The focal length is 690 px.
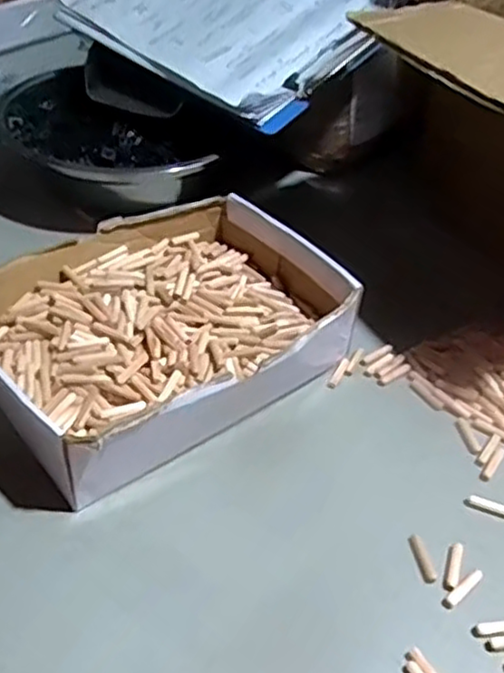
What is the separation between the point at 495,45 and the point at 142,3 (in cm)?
36.3

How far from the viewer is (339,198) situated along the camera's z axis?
2.377 feet

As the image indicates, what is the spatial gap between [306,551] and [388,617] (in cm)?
5.5

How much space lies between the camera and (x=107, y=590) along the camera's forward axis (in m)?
0.375

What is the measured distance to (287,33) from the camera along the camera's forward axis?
2.064ft

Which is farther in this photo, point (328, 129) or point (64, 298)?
point (328, 129)

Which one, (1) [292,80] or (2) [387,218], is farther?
(2) [387,218]

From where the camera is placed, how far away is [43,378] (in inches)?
17.86

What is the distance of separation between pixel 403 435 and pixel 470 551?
0.295 ft

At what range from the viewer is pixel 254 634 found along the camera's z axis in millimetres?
362

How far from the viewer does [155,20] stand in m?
0.669

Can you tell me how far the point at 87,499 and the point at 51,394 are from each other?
0.076 metres

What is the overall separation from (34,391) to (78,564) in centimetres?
12.0

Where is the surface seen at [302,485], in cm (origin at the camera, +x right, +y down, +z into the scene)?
(3.1, 9.1, 42.4)

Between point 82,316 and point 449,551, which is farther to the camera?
point 82,316

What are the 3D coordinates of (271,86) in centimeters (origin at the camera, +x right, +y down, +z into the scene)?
(1.7, -21.6, 59.9)

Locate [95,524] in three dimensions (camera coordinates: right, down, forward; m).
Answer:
(-0.092, 0.111, 0.405)

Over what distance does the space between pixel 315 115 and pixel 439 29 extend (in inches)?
7.49

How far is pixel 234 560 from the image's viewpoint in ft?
1.276

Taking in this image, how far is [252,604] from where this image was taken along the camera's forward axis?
14.67 inches

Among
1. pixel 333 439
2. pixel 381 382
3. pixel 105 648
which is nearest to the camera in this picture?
pixel 105 648

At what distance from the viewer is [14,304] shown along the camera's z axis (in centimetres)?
49.0

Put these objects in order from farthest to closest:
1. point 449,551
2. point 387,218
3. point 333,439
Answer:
point 387,218 → point 333,439 → point 449,551
